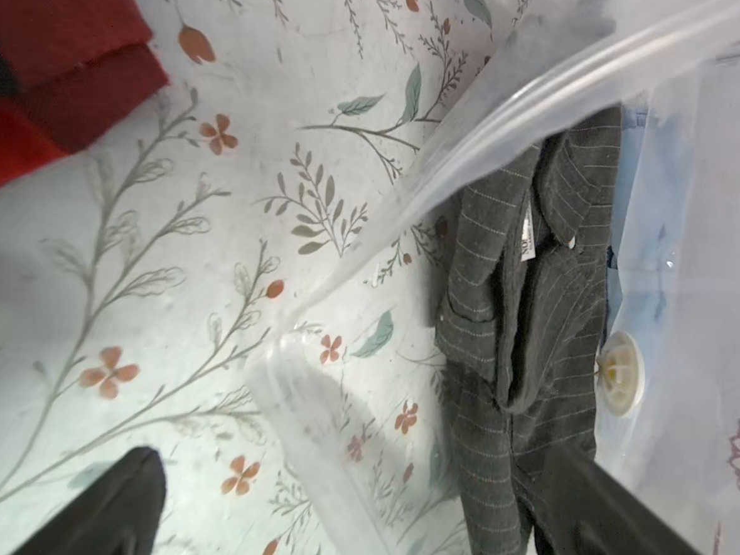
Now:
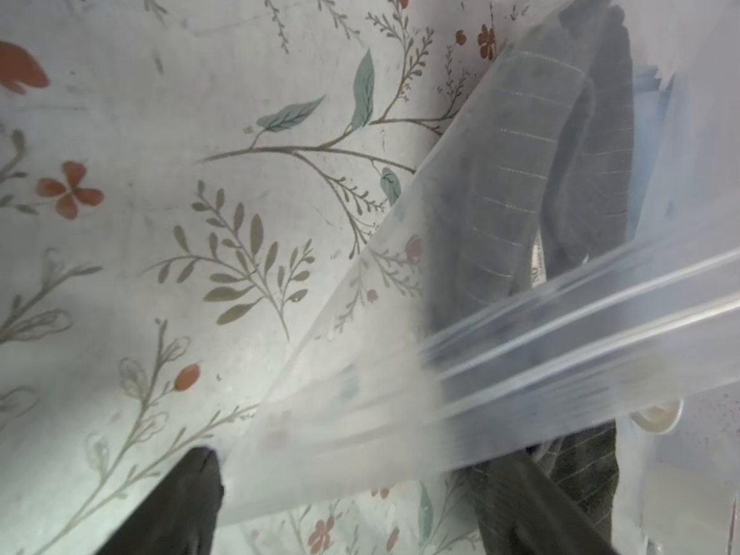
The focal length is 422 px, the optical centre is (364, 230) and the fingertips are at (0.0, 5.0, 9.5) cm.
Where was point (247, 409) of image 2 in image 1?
[312, 326]
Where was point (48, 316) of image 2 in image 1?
[197, 220]
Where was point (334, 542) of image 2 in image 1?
[364, 458]
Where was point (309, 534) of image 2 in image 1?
[346, 444]
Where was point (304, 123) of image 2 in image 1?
[369, 112]
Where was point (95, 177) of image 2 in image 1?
[234, 128]
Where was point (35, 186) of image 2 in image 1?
[199, 127]
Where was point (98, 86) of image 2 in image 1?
[242, 65]
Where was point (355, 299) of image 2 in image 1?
[394, 258]
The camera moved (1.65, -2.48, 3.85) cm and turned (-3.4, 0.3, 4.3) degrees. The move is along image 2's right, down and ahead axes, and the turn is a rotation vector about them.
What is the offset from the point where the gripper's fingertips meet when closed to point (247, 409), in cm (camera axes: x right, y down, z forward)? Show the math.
In image 1: (312, 326)
Lens distortion: small
Without the rotation = (312, 326) rotated by (3.4, -0.3, -4.3) degrees = (317, 304)
Disparity in y = 304 − 409 = -105 px
Pixels from centre = 304 − 230 = 74 px
Depth = (focal length × move down − pixels from centre × move ahead) / disparity = (422 × (-2.48) − 74 × 3.85) / (-105) = (-1046.56 − 284.9) / (-105) = -1331.46 / (-105) = 12.7 cm
Right of the camera ≈ -3.5 cm
Down from the camera ≈ 5.1 cm
From the fingertips = (right, down, depth) − fingertips = (-3.5, 5.1, 12.7) − (0.0, 5.0, 9.5) = (-3.5, 0.1, 3.2) cm
Is that point where the fingertips would close? no
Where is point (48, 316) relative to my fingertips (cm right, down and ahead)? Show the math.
In image 1: (197, 220)
Lens distortion: small
Without the rotation = (197, 220) rotated by (3.4, -0.3, -4.3) degrees = (193, 208)
Disparity in x = 193 − 48 = 145 px
Pixels from centre = 193 − 364 = -171 px
Depth = (focal length × move right − pixels from centre × move ahead) / disparity = (422 × 1.65 − (-171) × 3.85) / 145 = (696.3 − (-658.35)) / 145 = 1354.65 / 145 = 9.3 cm
Right of the camera = (x − centre x) × depth / focal length = (48 − 364) × 9.3 / 422 = -7.0 cm
Down from the camera = (y − centre y) × depth / focal length = (316 − 230) × 9.3 / 422 = 1.9 cm
From the fingertips = (right, down, depth) − fingertips = (-7.0, 1.9, 9.3) − (0.0, 5.0, 9.5) = (-7.0, -3.1, -0.2) cm
Is that point where the fingertips would close? no
